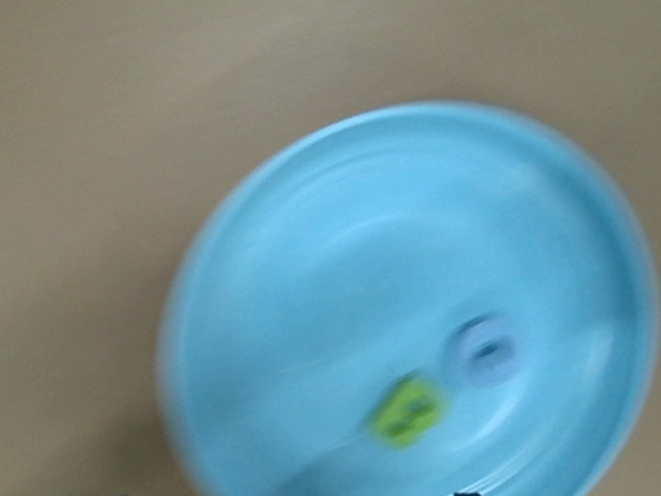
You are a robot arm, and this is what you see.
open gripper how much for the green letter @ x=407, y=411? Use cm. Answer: 3.2
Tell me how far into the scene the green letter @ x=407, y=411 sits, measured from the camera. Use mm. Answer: 237
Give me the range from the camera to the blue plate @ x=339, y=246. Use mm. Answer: 223
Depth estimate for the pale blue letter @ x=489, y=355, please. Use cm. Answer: 24.1
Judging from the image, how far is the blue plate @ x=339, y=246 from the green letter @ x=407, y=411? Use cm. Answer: 7.8
